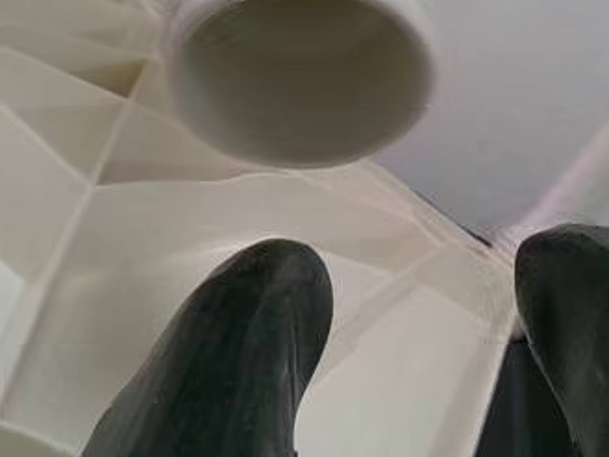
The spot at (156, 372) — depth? Approximately 6.9 cm.
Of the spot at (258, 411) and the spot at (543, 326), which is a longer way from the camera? The spot at (543, 326), I'd say.
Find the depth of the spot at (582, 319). Around 7.9 cm.
